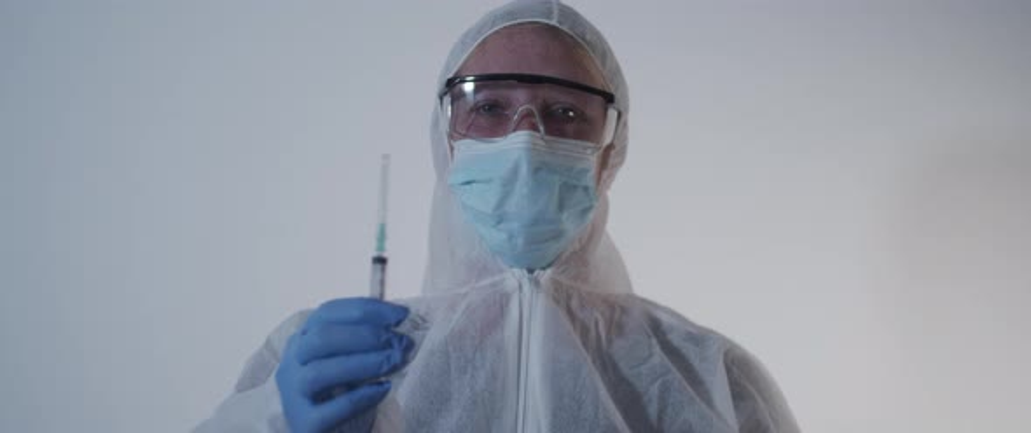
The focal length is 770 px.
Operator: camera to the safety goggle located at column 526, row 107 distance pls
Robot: Around 65.2 cm.
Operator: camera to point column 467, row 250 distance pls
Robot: Around 67.6 cm.
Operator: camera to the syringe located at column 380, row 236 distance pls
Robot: Around 55.8 cm.
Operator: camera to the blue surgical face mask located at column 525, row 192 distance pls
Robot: Around 62.7 cm.
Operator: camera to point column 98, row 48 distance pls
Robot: Around 91.6 cm.
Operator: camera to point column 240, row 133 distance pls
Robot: Around 95.2 cm.
